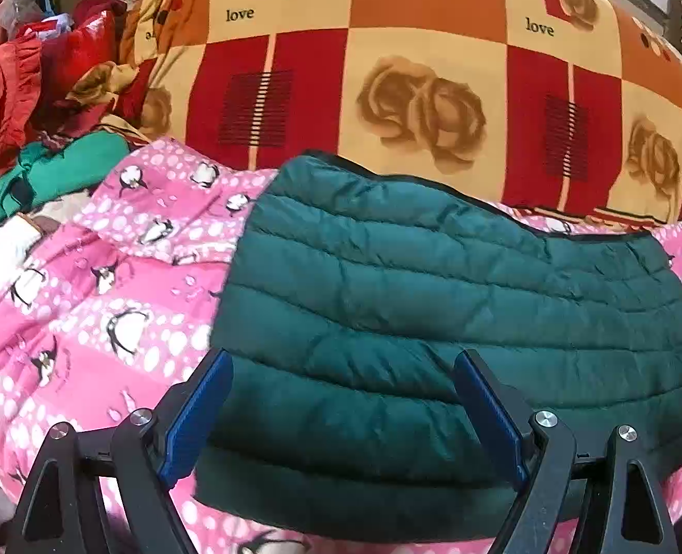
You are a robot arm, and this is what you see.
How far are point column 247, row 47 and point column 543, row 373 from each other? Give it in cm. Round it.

Straight line: 60 cm.

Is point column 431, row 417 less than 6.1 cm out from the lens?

no

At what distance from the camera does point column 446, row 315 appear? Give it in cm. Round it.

Roughly 18 cm.

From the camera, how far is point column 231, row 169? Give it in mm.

Approximately 477 mm.

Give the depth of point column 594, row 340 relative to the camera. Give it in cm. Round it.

That's 16 cm.

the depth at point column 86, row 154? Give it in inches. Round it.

It's roughly 14 in from the lens.

